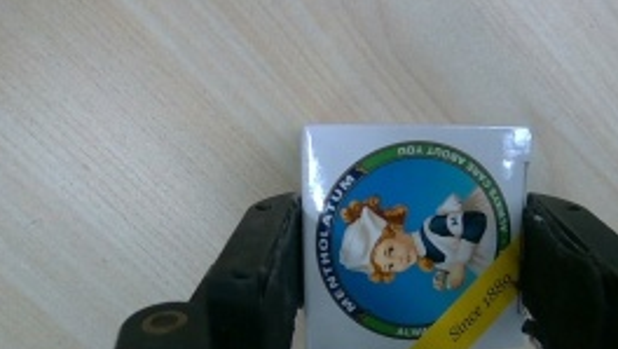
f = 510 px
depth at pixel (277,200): 11 cm.
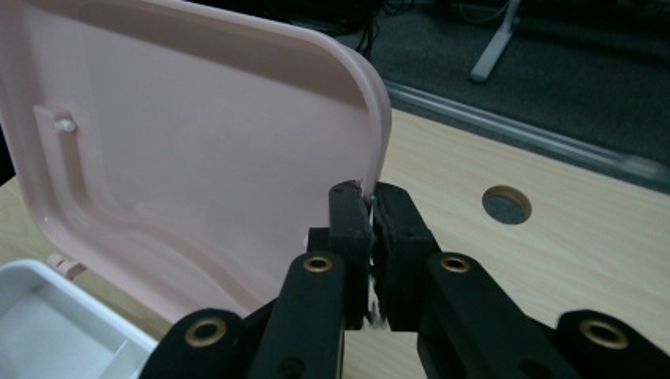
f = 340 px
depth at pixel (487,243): 34 cm.
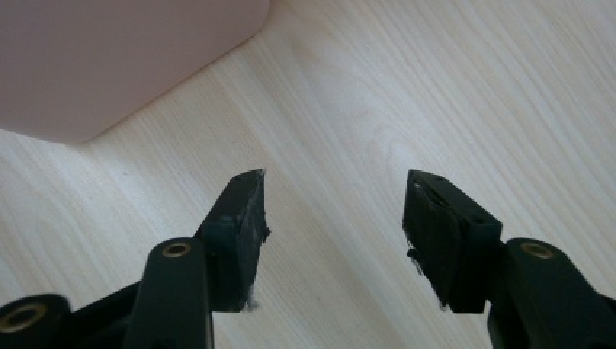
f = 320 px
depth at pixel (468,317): 20 cm.
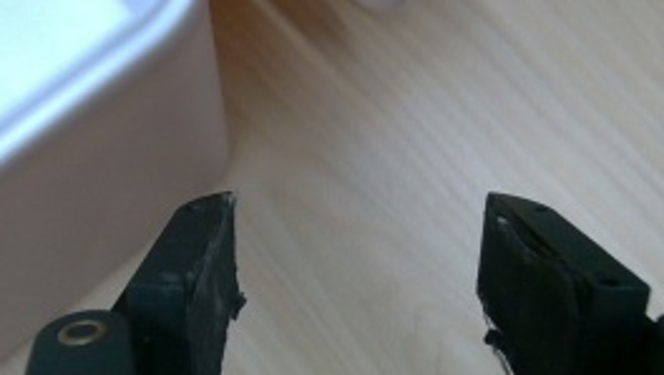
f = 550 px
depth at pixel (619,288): 7 cm.
